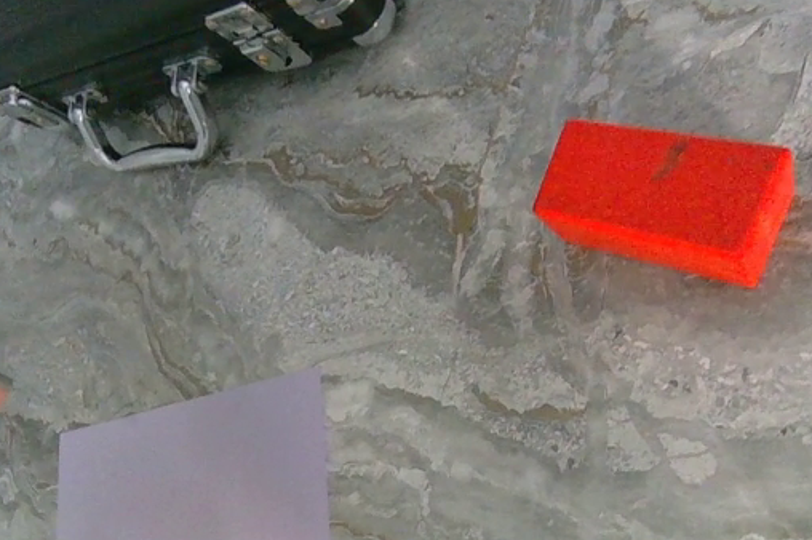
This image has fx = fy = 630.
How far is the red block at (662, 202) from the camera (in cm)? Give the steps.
Real size ≈ 3.5 cm
Endpoints: (648, 260), (680, 133)
Size in the image = √((680 - 648)² + (260 - 133)²) = 131 px
Distance from the camera = focal length · real size / size in the image = 630 · 3.5 / 131 = 16.8 cm
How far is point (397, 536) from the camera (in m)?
0.226
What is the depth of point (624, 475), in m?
0.186
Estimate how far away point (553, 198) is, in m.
0.180
